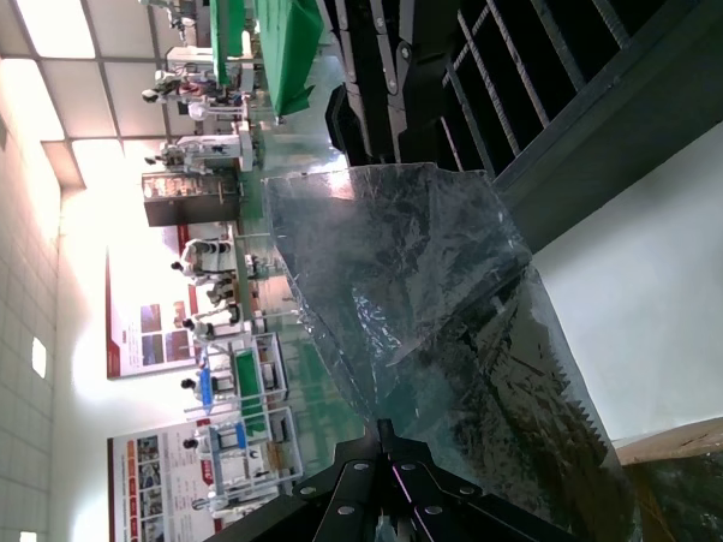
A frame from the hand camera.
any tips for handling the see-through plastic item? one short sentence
Pinch it firmly by an edge and move slowly, since thin film is floppy and can snag or tear.

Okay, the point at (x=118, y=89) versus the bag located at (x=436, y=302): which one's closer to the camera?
bag located at (x=436, y=302)

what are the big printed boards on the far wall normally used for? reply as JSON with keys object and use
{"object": "wall display board", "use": "showing information and pictures to people in the room"}

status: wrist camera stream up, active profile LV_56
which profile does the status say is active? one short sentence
The active profile is LV_56.

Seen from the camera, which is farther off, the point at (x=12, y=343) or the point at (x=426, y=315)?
point at (x=12, y=343)

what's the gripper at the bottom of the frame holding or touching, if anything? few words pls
A clear plastic bag

